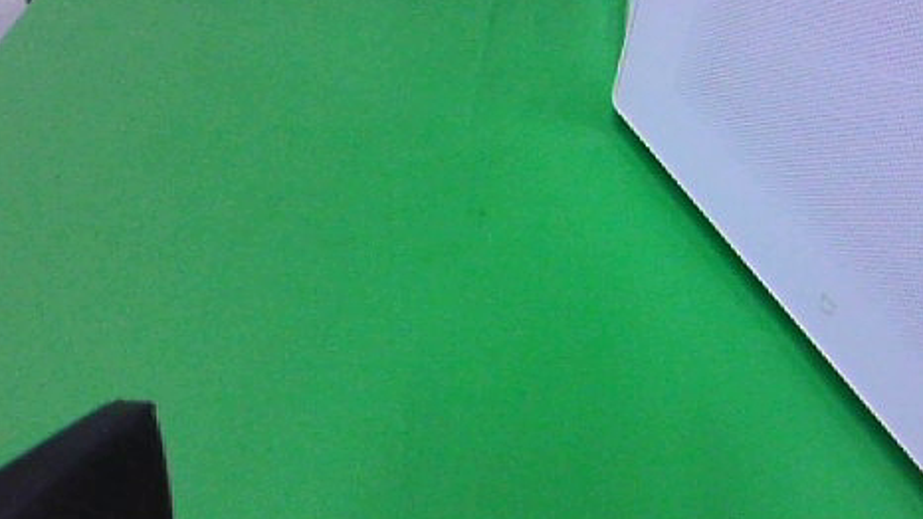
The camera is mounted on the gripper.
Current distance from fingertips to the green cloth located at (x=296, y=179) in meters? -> 0.396 m
